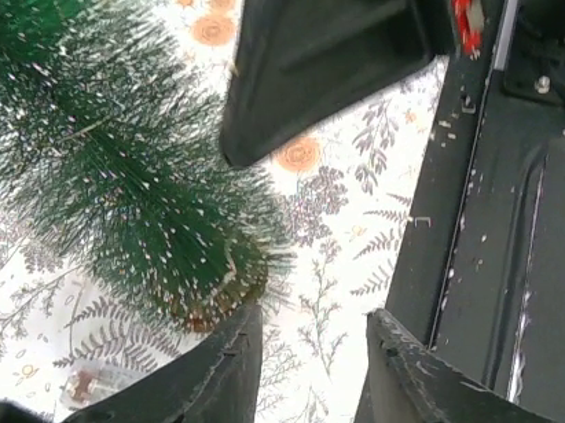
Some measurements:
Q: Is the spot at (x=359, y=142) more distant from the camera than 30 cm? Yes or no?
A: Yes
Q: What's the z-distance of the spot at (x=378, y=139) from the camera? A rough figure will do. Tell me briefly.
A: Maybe 49 cm.
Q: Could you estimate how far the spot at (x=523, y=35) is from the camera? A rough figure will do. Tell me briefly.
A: That's 52 cm.
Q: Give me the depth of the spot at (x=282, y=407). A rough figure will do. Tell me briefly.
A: I'd estimate 38 cm.
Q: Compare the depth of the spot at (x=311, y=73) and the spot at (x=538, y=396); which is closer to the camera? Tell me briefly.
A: The spot at (x=311, y=73), by the look of it.
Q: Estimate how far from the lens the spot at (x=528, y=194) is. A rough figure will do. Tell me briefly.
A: About 45 cm from the camera.
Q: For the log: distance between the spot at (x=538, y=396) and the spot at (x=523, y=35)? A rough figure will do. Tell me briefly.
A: Just about 35 cm.
